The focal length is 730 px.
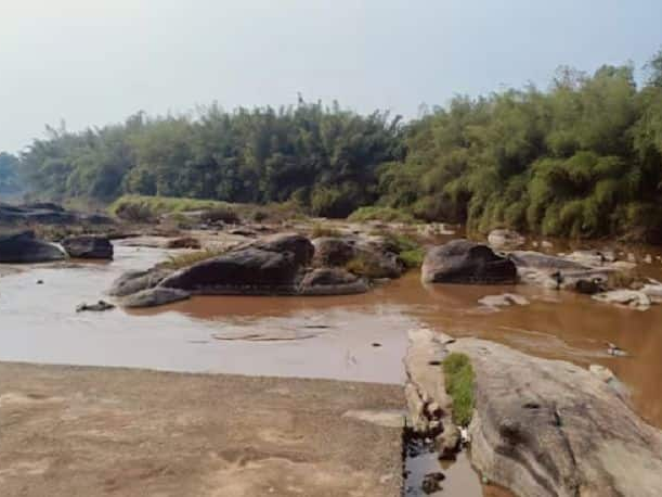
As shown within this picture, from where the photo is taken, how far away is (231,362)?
28.9 ft

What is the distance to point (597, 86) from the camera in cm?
2452

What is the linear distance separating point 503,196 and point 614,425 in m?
23.7

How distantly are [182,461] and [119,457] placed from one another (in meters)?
0.47

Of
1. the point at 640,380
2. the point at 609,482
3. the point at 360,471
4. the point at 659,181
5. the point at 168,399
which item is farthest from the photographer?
the point at 659,181

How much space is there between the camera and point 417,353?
28.3 ft

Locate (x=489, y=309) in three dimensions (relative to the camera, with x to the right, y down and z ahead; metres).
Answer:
(2.75, 1.06, 12.57)

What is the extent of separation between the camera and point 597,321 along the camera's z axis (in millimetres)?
11576

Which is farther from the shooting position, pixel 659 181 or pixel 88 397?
pixel 659 181

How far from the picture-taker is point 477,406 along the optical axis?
5880 millimetres

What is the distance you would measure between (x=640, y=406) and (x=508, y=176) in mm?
22012

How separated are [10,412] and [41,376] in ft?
4.07

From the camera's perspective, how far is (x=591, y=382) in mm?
6417

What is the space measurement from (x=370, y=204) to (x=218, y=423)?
34413mm

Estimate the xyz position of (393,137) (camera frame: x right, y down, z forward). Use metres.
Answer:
(3.75, -6.62, 43.30)

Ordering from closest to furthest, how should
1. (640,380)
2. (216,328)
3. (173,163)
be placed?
(640,380), (216,328), (173,163)

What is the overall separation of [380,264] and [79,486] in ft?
40.2

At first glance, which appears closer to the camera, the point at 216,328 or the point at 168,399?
the point at 168,399

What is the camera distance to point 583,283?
47.1ft

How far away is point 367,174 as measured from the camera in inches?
1629

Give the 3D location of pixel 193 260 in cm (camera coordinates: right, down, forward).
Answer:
(-296, 27, 1575)

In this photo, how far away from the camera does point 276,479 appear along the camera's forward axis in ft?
15.9
